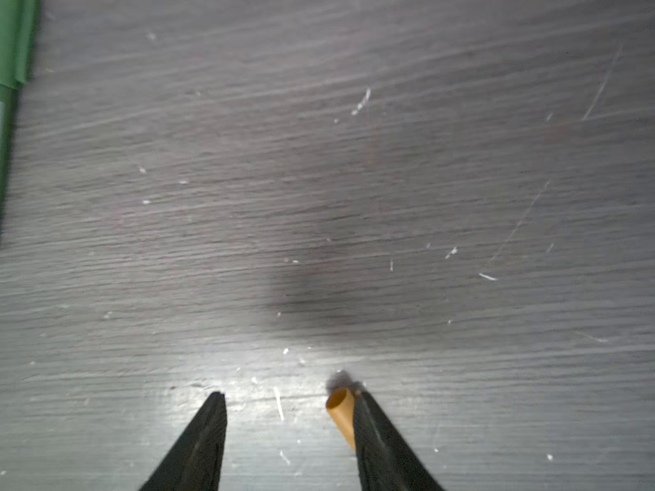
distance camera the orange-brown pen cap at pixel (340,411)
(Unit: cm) It's 12.1cm away.
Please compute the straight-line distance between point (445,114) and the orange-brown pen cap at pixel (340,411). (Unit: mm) Approximately 128mm.
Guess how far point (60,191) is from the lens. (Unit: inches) It's about 4.9in away.
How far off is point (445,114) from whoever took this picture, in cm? Approximately 12.5cm.
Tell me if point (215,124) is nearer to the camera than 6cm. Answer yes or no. No.
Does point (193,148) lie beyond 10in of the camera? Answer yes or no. No.
